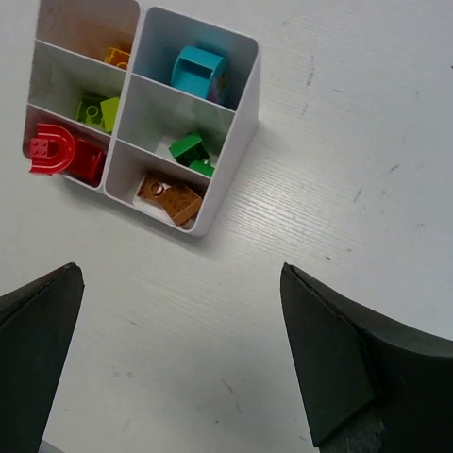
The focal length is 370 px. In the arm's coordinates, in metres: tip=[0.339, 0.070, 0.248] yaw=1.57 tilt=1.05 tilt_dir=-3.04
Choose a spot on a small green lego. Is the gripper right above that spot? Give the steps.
Small green lego: pixel (189, 150)
Going straight down, the gripper lands at: (229, 282)
Gap right in the picture ≈ -0.032 m
Gap up in the picture ≈ 0.122 m
Picture right, in the arm's axes = (cos(yaw), sin(yaw)) = (cos(1.57), sin(1.57)) = (0.001, 1.000)
Picture up, in the arm's axes = (-sin(yaw), cos(yaw)) = (-1.000, 0.001)
Move = gap right × picture right + gap up × picture up = -0.032 × (0.001, 1.000) + 0.122 × (-1.000, 0.001) = (-0.122, -0.032) m
Target = tip + move = (0.339, 0.070) + (-0.122, -0.032) = (0.217, 0.038) m
Distance to move = √((-0.122)² + (-0.032)²) = 0.126 m
Lined up (within 0.02 m)? 0.126 ≥ 0.02, so no
